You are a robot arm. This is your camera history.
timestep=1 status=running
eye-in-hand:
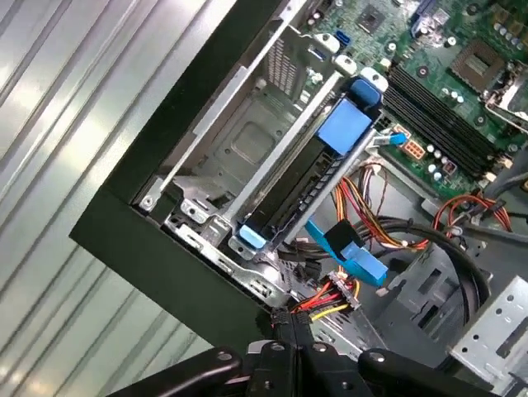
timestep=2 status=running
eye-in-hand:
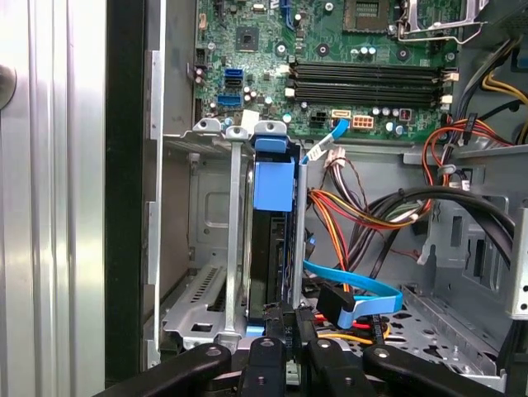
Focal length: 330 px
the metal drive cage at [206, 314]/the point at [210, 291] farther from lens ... the point at [210, 291]
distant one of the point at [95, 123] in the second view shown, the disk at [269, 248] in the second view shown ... the point at [95, 123] in the second view shown
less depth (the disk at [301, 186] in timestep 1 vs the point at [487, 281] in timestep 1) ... the disk at [301, 186] in timestep 1
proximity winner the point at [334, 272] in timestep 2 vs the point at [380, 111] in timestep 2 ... the point at [334, 272] in timestep 2
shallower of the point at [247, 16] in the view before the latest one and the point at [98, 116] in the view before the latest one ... the point at [247, 16] in the view before the latest one
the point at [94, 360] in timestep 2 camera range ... 36 centimeters
